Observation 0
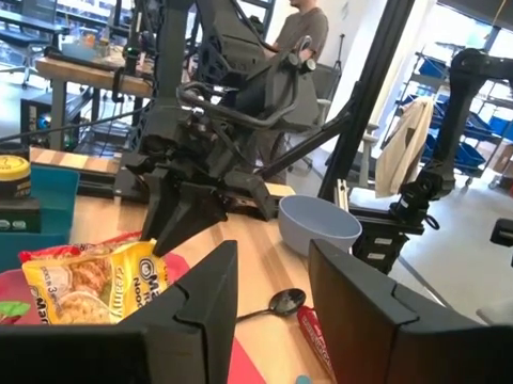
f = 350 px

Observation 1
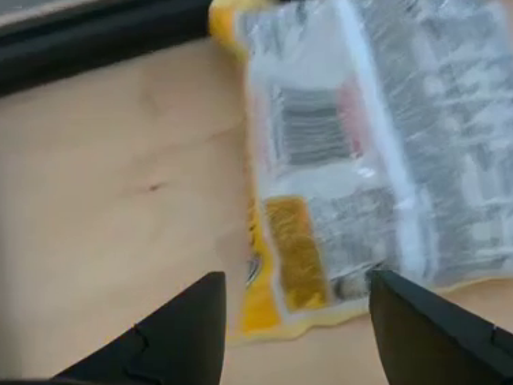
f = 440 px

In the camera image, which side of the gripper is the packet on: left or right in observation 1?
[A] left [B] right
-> B
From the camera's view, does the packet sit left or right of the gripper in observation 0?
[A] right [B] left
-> B
